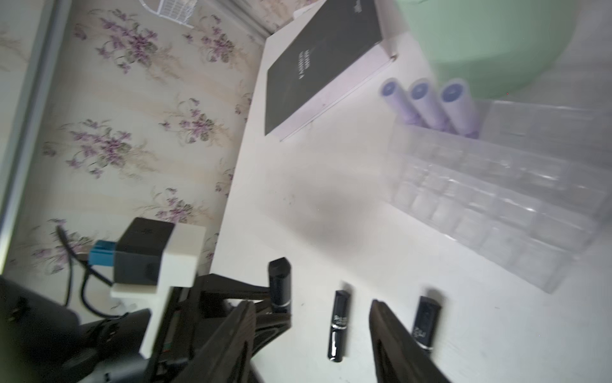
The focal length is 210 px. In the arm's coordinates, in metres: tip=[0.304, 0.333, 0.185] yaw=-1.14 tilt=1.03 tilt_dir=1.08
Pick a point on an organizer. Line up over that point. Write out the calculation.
Organizer: at (521, 204)
Going straight down, the gripper lands at: (437, 283)
Offset right in the image ≈ 0.074 m
Offset up in the image ≈ 0.064 m
Image right, in the arm's axes = (cos(yaw), sin(yaw)) = (cos(-1.14), sin(-1.14)) = (0.418, -0.909)
Image up, in the arm's axes = (-sin(yaw), cos(yaw)) = (0.909, 0.418)
Move = offset right × image right + offset up × image up = 0.074 × (0.418, -0.909) + 0.064 × (0.909, 0.418) = (0.089, -0.041) m
Goal = tip + move = (0.304, 0.333) + (0.089, -0.041) = (0.393, 0.292) m
Length of the move = √(0.089² + (-0.041)²) = 0.098 m
Lined up before the move (within 0.02 m)? 0.098 ≥ 0.02, so no
